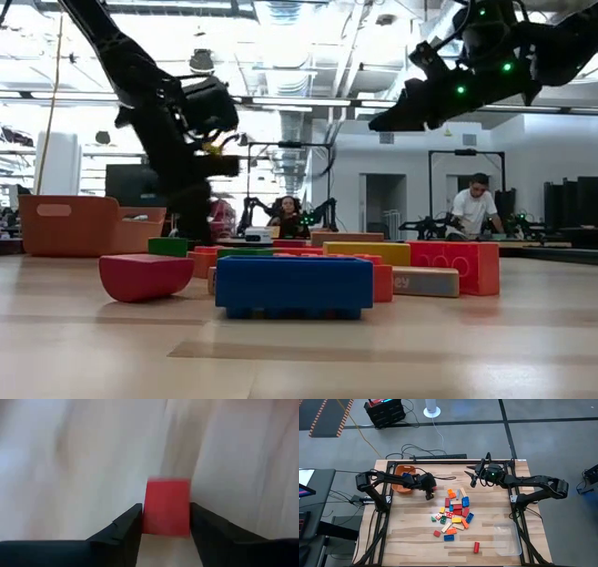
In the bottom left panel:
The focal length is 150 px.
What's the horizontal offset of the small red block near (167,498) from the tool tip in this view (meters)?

0.001 m to the right.

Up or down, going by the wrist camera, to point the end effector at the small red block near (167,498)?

Up.

